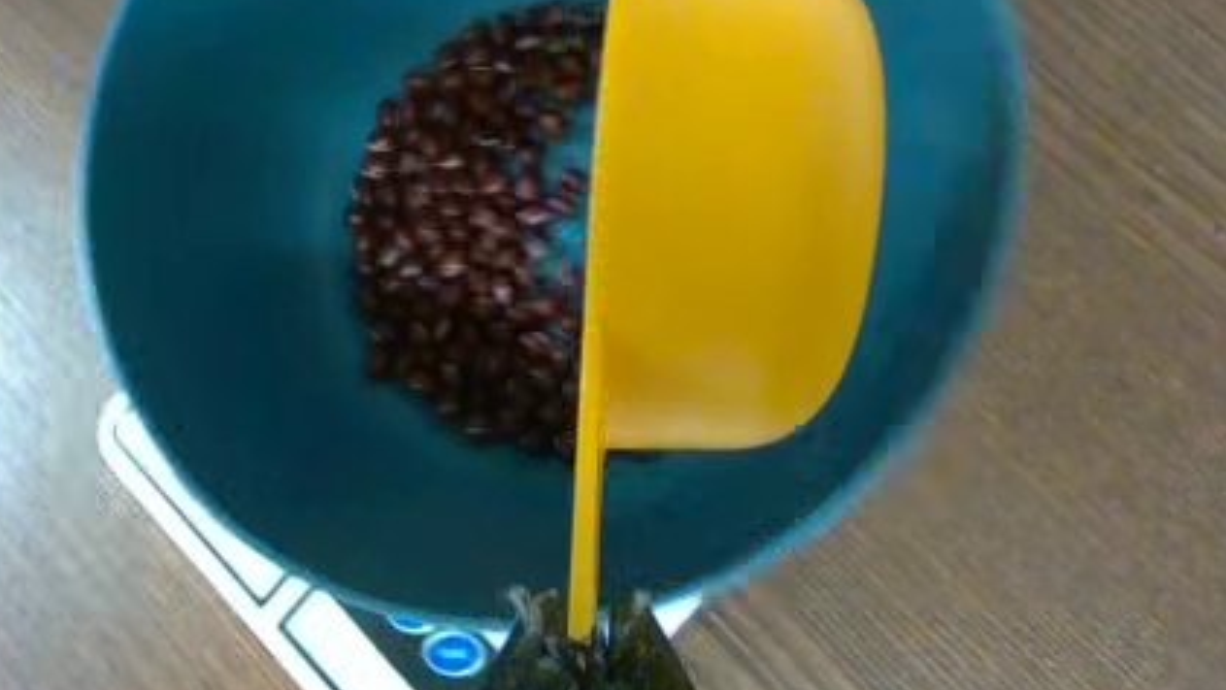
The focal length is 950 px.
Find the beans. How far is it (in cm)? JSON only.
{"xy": [452, 237], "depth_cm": 22.4}
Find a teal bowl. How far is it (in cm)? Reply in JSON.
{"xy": [190, 94], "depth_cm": 19.7}
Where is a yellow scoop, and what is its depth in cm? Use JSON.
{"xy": [741, 181], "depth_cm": 9.9}
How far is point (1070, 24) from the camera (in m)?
0.25
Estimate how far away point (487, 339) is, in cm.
21.8
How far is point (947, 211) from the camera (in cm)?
16.4
